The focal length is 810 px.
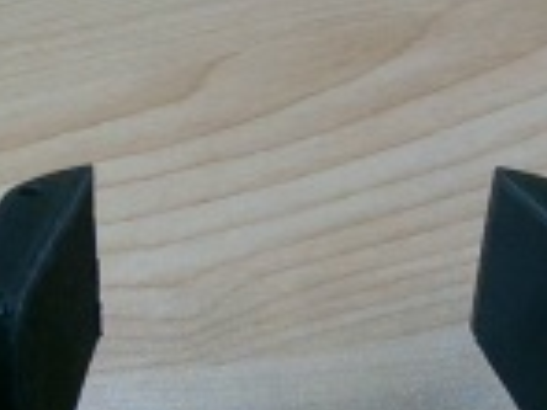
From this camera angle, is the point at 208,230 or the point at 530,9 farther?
the point at 530,9

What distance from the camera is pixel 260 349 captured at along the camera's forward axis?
0.141 meters

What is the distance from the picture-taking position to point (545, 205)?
91 mm

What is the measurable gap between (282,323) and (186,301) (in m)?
0.019

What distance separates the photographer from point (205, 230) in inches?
6.34

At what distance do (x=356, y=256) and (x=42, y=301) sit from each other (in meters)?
0.081

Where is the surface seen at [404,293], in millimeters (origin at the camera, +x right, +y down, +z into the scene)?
(23, 15, 143)

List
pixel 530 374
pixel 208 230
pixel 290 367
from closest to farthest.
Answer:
pixel 530 374 < pixel 290 367 < pixel 208 230

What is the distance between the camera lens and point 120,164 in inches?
7.02

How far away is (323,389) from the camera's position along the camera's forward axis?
0.438 feet

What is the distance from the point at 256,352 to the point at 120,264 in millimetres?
36

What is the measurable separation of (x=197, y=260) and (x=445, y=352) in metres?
0.050

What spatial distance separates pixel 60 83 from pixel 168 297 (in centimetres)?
7.9

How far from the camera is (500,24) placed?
18.4cm

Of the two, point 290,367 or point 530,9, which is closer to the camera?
point 290,367

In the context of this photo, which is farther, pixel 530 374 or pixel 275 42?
pixel 275 42

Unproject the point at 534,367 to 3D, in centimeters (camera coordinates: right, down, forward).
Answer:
(2.8, 1.8, 9.0)

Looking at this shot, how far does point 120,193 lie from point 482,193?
7.5 centimetres

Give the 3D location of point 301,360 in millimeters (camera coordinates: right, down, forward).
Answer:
(4, 26, 138)

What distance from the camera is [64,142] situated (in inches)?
7.38

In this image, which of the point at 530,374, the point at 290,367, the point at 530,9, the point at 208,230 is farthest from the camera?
the point at 530,9

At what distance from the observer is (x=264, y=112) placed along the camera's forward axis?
180 millimetres

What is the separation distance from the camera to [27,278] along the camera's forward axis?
7.6 centimetres
